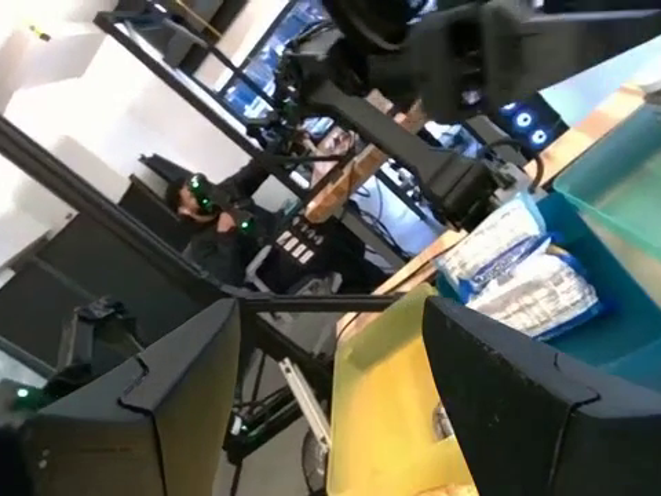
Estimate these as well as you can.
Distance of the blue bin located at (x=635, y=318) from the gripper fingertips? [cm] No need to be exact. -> 44
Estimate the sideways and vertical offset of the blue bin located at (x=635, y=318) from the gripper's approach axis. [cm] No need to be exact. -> right: 31; down: 16
